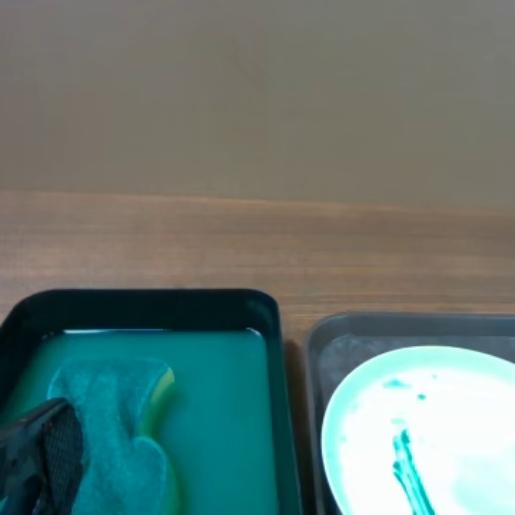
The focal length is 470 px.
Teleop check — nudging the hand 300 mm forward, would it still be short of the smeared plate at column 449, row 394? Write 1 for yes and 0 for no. 0
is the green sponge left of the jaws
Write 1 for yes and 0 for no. 1
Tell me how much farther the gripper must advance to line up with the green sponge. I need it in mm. 140
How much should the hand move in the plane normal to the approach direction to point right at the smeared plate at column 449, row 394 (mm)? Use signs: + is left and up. [-97, -159]
